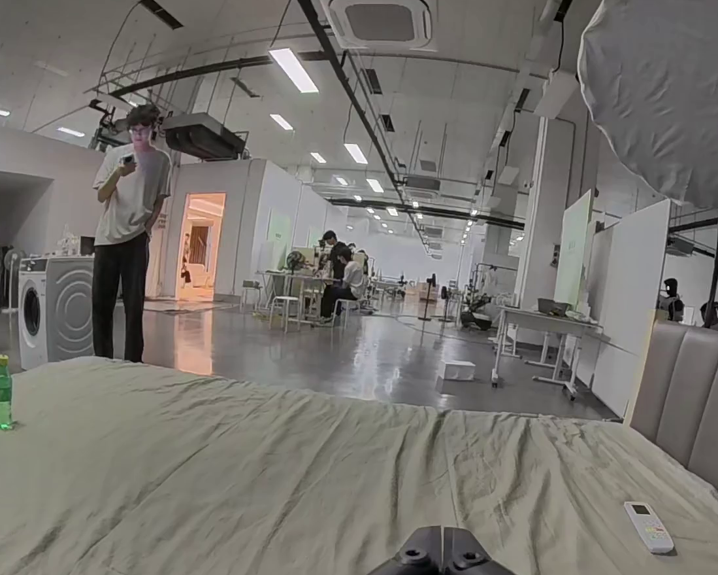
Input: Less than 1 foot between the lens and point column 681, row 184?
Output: no
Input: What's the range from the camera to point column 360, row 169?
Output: around 26.8 feet
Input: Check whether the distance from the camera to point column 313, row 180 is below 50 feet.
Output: yes
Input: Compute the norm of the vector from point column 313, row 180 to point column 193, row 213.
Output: around 9.1 feet
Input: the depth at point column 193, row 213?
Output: around 25.6 feet
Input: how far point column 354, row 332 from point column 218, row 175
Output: around 15.6 feet
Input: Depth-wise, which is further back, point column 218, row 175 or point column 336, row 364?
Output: point column 218, row 175
